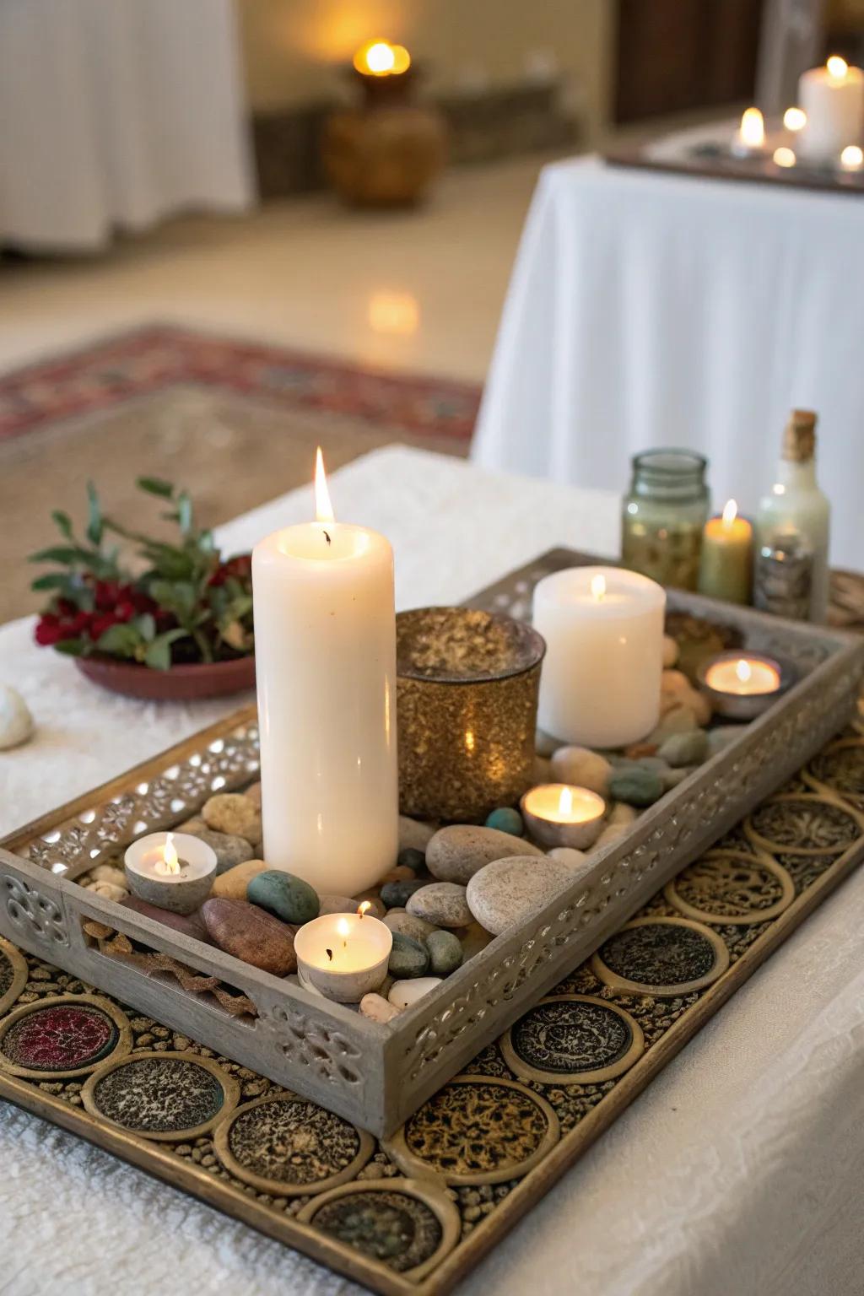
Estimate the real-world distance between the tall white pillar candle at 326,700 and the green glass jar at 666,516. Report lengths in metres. Roughly 0.43 m in a straight line.
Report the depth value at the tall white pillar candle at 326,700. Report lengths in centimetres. The camera is 113 cm from the tall white pillar candle at 326,700.
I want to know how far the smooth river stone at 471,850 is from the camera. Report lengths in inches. It's roughly 47 in from the lens.
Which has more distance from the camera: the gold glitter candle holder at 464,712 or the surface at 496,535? The surface at 496,535 is the more distant one.
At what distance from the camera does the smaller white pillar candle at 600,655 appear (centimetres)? Roughly 131 cm.
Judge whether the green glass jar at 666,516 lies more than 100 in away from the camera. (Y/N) N
